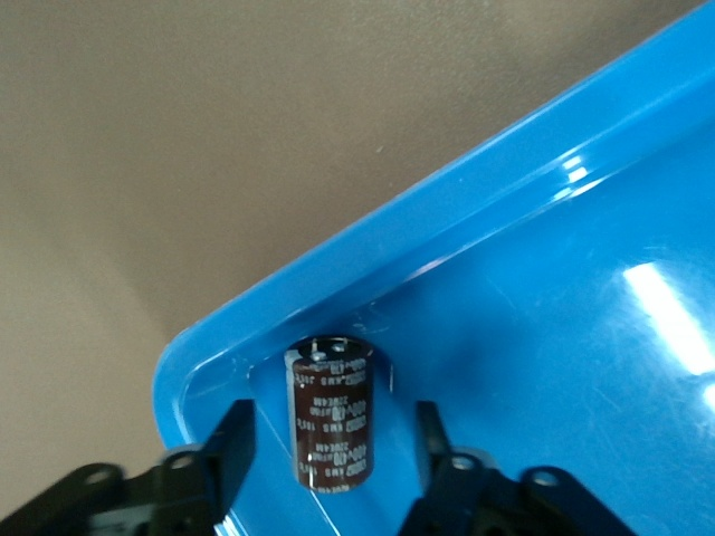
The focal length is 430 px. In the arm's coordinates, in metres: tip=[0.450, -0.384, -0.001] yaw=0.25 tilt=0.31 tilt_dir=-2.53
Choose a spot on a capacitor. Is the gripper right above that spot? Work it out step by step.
Capacitor: pixel (332, 428)
Spot straight below the gripper: (333, 436)
Error right in the picture ≈ 0.008 m
Error up in the picture ≈ 0.016 m
Picture right, in the arm's axes = (cos(yaw), sin(yaw)) = (cos(0.25), sin(0.25)) = (0.969, 0.247)
Picture up, in the arm's axes = (-sin(yaw), cos(yaw)) = (-0.247, 0.969)
Move = error right · picture right + error up · picture up = 0.008 · (0.969, 0.247) + 0.016 · (-0.247, 0.969) = (0.004, 0.017) m
Goal = tip + move = (0.450, -0.384) + (0.004, 0.017) = (0.454, -0.367) m
Length of the move = √(0.004² + 0.017²) = 0.017 m
Lined up (within 0.02 m)? 0.017 < 0.02, so yes
